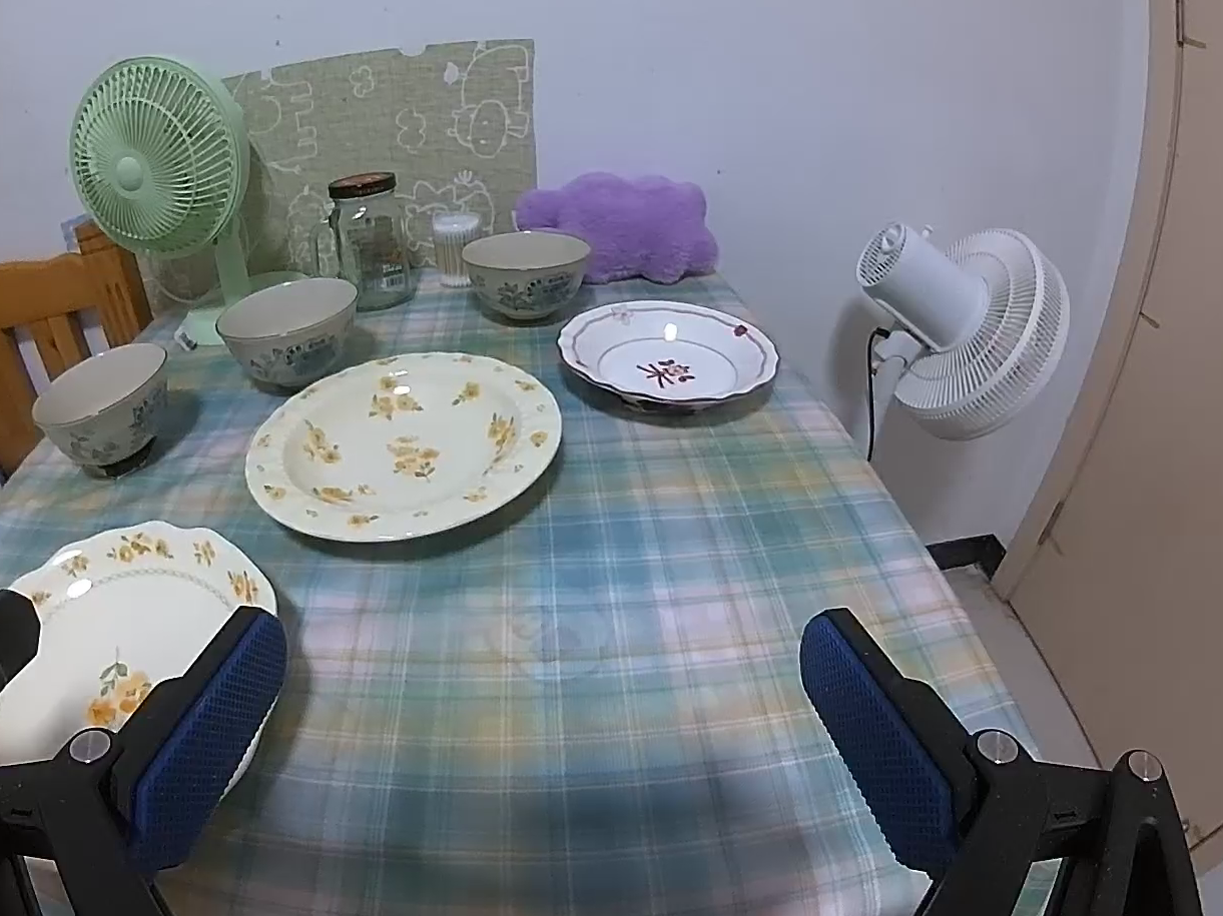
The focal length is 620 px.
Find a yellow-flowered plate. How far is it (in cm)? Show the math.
Pixel: (411, 443)
Opposite edges: (251, 494), (554, 400)
Size in the image = √((554 − 251)² + (494 − 400)²) = 317 px
Real size ≈ 20.3 cm
Distance from the camera = focal length × real size / size in the image = 620 × 20.3 / 317 = 39.7 cm
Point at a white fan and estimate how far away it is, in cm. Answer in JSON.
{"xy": [985, 308], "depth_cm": 59.0}
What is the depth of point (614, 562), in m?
0.334
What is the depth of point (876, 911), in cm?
15.9
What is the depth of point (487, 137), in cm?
66.9
